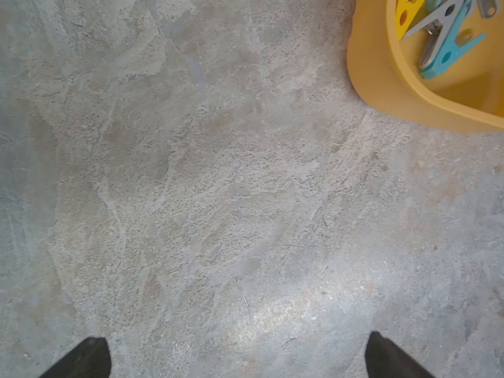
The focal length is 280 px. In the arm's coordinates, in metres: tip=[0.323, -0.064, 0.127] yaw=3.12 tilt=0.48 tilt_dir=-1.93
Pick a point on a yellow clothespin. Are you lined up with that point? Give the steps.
Yellow clothespin: pixel (407, 7)
Where the gripper would land: (215, 253)
Gap right in the image ≈ 0.148 m
Gap up in the image ≈ 0.175 m
Image right, in the arm's axes = (cos(yaw), sin(yaw)) = (cos(3.12), sin(3.12)) = (-1.000, 0.022)
Image up, in the arm's axes = (-sin(yaw), cos(yaw)) = (-0.022, -1.000)
Move = gap right × image right + gap up × image up = 0.148 × (-1.000, 0.022) + 0.175 × (-0.022, -1.000) = (-0.152, -0.172) m
New position = tip + move = (0.323, -0.064) + (-0.152, -0.172) = (0.171, -0.236) m
Distance to move = √((-0.152)² + (-0.172)²) = 0.230 m
Lined up (within 0.02 m)? 0.230 ≥ 0.02, so no
